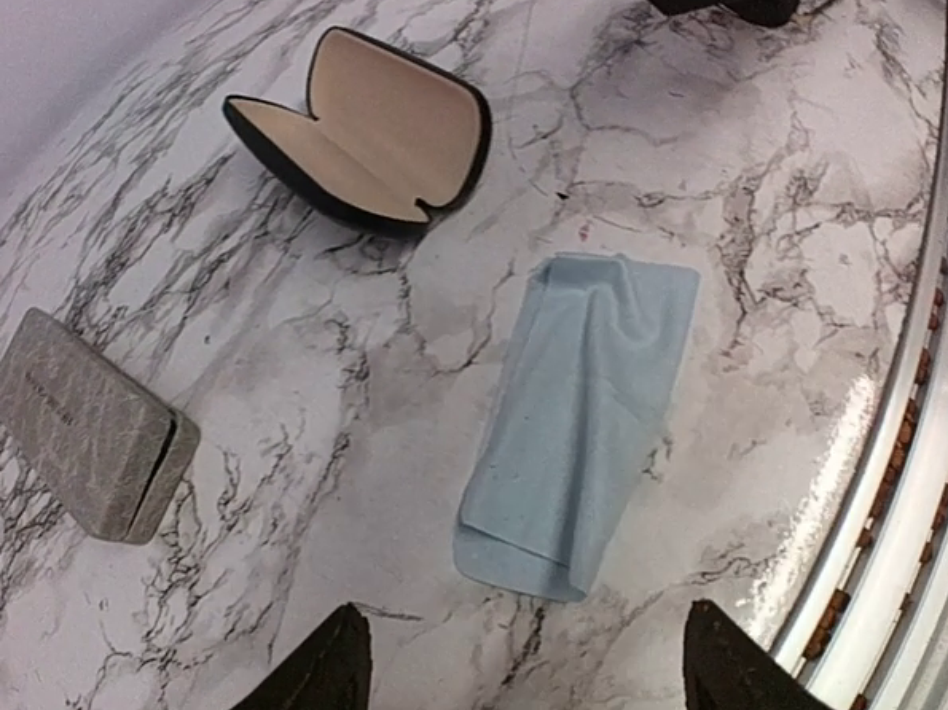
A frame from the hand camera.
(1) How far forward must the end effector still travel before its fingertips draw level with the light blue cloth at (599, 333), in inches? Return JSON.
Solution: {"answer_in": 5.0}
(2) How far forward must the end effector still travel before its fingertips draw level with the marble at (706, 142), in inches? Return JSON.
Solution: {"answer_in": 8.2}
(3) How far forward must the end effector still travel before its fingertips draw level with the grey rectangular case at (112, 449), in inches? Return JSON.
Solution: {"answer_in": 3.1}
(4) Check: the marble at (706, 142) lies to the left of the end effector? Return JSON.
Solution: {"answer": false}
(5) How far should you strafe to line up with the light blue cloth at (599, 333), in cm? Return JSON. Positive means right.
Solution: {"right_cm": 2.9}
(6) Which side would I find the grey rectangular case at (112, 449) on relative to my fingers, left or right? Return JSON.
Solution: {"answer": "left"}
